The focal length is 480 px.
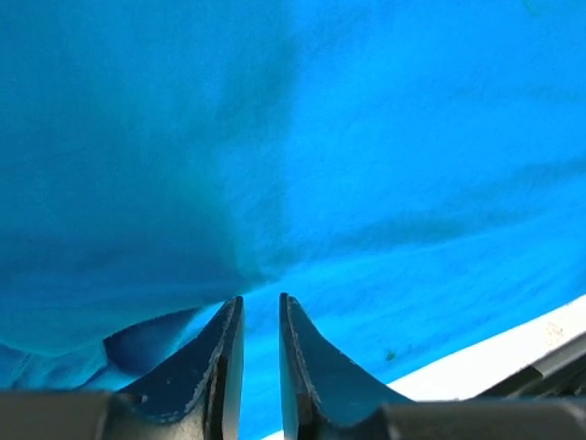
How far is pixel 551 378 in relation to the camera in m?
0.437

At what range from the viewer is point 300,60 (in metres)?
0.131

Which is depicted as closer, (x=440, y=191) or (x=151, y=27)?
(x=151, y=27)

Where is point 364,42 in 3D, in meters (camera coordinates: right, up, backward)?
(0.020, 0.050, -0.139)

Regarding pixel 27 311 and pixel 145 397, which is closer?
pixel 145 397

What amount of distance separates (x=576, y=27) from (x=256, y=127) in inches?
5.44

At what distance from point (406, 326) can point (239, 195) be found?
0.448 ft

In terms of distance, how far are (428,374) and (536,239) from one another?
10.7 cm

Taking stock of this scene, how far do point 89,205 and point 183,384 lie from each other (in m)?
0.057

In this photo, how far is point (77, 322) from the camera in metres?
0.125

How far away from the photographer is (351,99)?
0.484 ft

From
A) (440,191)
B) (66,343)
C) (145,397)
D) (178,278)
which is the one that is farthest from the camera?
(440,191)

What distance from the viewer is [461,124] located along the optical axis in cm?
18.2

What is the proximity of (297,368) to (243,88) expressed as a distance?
0.073 meters

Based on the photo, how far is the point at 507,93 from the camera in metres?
0.187

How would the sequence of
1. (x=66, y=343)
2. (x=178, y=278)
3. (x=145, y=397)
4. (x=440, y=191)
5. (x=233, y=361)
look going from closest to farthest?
(x=145, y=397) < (x=233, y=361) < (x=66, y=343) < (x=178, y=278) < (x=440, y=191)

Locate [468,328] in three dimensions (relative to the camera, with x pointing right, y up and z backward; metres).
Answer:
(0.102, -0.064, -0.281)

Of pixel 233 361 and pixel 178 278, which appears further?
pixel 178 278

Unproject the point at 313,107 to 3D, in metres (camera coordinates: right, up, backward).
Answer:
(0.006, 0.032, -0.142)

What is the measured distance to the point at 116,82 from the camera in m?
0.106

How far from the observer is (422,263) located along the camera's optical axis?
218mm

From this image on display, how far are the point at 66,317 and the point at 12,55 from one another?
0.066 m

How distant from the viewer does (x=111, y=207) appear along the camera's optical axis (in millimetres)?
120
